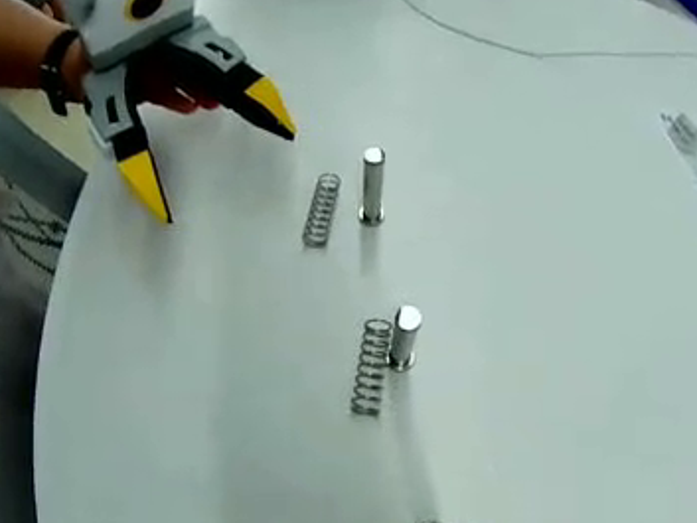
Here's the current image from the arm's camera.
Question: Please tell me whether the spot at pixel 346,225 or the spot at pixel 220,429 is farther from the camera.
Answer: The spot at pixel 346,225

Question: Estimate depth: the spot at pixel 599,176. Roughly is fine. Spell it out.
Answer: Thirty centimetres

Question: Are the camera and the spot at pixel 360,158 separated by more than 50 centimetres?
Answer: No

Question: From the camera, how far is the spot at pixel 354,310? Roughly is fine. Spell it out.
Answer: Twenty-four centimetres

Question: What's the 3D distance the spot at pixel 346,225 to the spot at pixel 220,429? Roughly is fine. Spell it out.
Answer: Fifteen centimetres

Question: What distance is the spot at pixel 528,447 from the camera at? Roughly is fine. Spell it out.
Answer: Twenty centimetres

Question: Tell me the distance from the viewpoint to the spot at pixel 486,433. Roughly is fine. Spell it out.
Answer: Twenty centimetres

